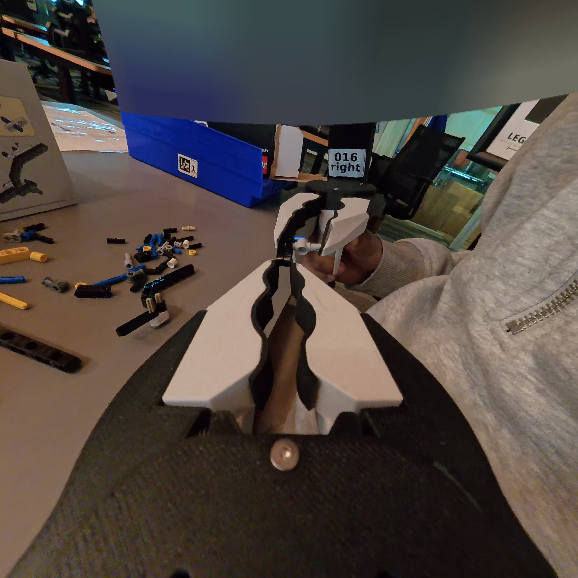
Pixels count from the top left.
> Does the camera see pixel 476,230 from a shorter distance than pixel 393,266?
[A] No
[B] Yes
A
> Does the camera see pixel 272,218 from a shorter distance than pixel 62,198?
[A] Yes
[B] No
B
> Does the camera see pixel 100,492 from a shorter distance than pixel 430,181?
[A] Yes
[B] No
A
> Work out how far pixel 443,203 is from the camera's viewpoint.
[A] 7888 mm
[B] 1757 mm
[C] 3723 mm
C
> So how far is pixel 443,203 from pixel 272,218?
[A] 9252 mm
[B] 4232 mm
B
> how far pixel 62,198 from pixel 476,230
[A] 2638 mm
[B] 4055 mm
B
